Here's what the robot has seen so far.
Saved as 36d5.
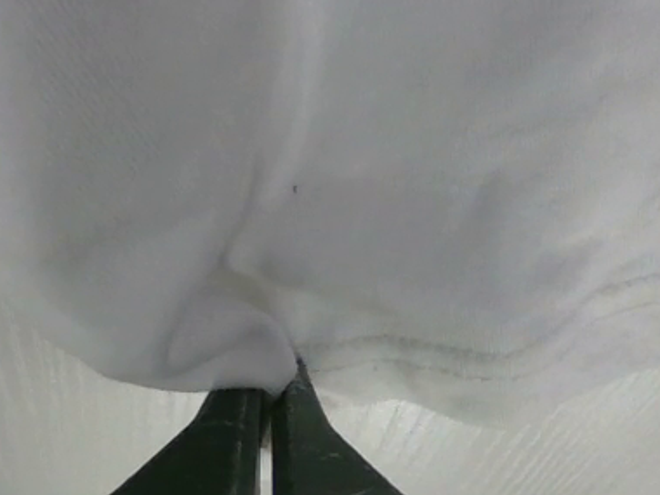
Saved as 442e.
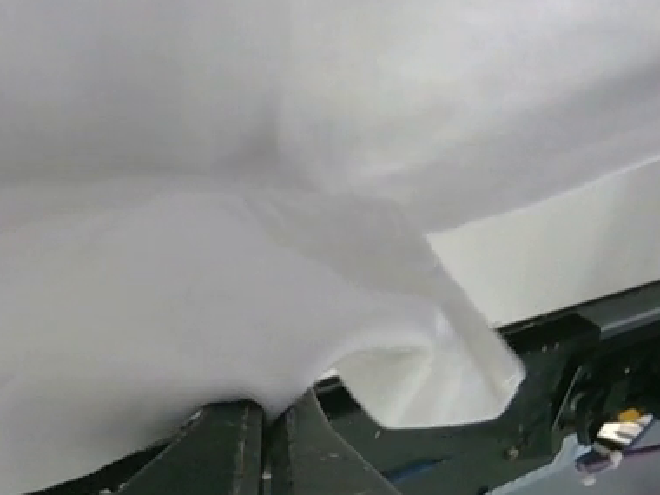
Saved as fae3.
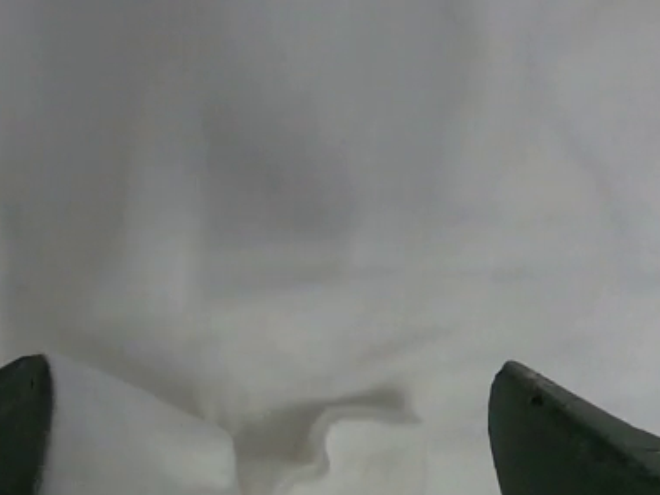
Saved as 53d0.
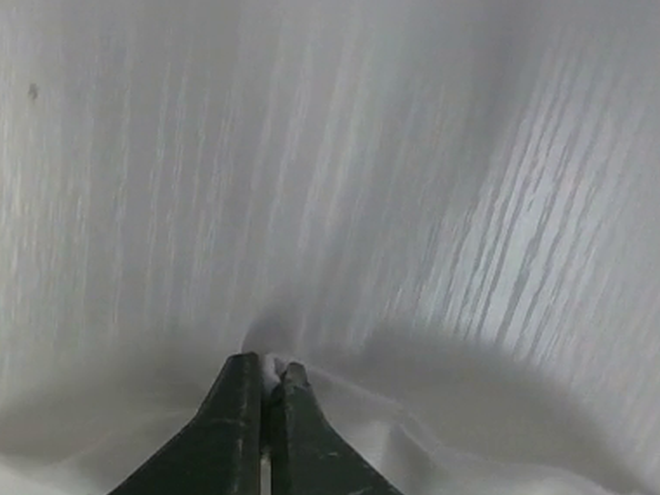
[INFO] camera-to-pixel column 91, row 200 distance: 133 mm
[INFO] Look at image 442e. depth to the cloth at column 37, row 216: 210 mm
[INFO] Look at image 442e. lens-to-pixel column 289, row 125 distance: 250 mm
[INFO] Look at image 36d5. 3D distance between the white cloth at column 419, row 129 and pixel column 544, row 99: 18 mm
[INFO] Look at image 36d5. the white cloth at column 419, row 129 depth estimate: 114 mm
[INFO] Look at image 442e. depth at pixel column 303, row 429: 105 mm
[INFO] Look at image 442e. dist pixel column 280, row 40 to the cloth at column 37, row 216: 90 mm
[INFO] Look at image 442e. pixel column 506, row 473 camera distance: 479 mm
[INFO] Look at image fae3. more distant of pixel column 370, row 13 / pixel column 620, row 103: pixel column 620, row 103
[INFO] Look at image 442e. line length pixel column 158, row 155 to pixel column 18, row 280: 57 mm
